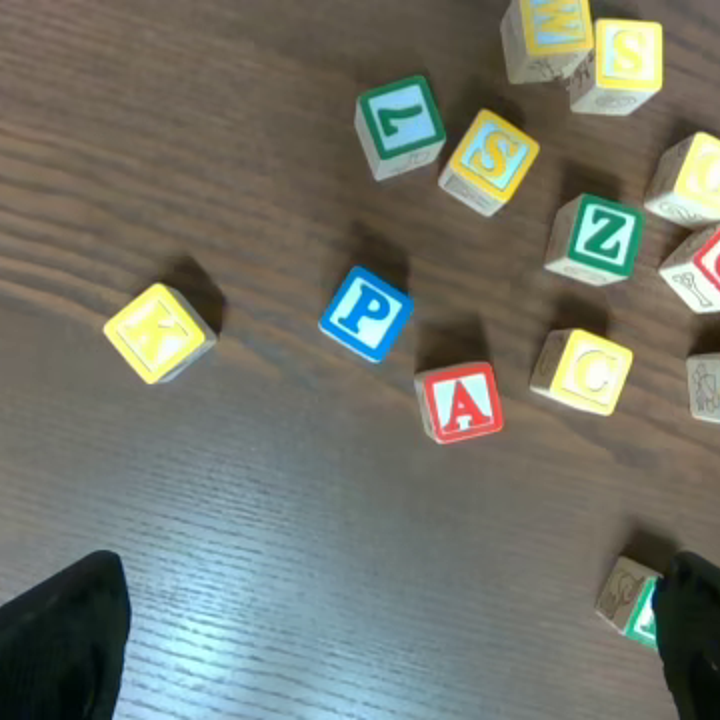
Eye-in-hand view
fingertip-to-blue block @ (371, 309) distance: 18.1 centimeters
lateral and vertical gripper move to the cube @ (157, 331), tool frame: 9.2 centimeters to the left, then 3.2 centimeters down
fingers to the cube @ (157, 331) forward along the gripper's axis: 16.8 centimeters
